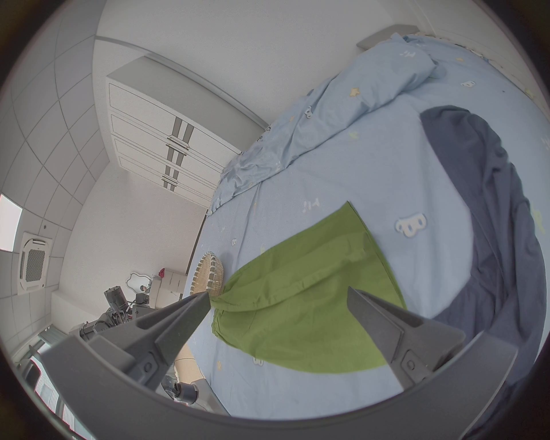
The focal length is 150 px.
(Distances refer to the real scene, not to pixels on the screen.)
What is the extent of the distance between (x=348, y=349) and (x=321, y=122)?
0.56m

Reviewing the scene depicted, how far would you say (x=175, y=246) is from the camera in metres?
3.00

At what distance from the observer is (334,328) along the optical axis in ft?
0.64

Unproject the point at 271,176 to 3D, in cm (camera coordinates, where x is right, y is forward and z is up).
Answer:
(-1.3, 60.4, 18.3)

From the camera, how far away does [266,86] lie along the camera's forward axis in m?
1.07

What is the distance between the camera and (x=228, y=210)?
87.6 cm

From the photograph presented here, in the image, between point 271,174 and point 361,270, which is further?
point 271,174

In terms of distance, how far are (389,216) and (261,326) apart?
329 millimetres

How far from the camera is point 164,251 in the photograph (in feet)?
9.24

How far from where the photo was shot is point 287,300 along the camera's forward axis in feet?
0.87

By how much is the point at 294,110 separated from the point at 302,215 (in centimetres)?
50.5

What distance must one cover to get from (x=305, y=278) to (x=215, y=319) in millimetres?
339

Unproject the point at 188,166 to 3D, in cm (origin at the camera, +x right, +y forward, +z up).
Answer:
(-98.7, 149.0, 61.5)

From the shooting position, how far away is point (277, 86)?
106.2 cm

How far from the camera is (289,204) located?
1.442ft

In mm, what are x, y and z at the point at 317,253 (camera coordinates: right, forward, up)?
(80, 265, -62)

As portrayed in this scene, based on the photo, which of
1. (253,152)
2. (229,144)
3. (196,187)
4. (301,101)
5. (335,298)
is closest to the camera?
(335,298)

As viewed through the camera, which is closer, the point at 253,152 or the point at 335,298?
the point at 335,298

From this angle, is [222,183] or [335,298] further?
[222,183]

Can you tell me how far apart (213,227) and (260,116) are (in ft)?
4.04

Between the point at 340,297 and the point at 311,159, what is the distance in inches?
15.43

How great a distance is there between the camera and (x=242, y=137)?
1270 mm

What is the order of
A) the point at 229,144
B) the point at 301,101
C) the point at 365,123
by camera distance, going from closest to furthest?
the point at 365,123, the point at 301,101, the point at 229,144
